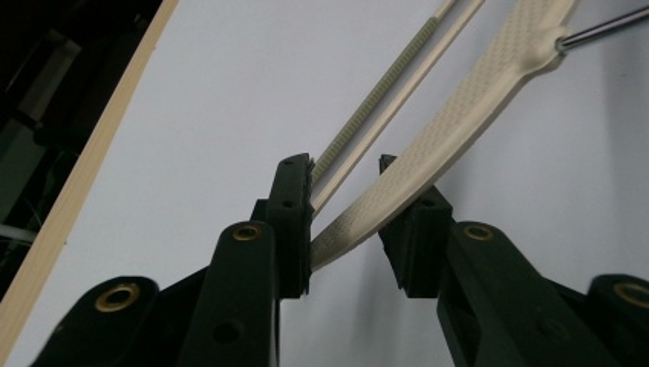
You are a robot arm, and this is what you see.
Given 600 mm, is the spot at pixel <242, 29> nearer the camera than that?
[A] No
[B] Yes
B
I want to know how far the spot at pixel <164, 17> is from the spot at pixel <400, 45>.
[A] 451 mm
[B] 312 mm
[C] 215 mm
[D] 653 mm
B
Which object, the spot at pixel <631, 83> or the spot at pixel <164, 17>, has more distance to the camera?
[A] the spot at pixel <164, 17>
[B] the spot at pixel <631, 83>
A
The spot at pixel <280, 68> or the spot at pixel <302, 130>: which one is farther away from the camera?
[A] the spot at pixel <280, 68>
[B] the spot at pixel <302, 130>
A
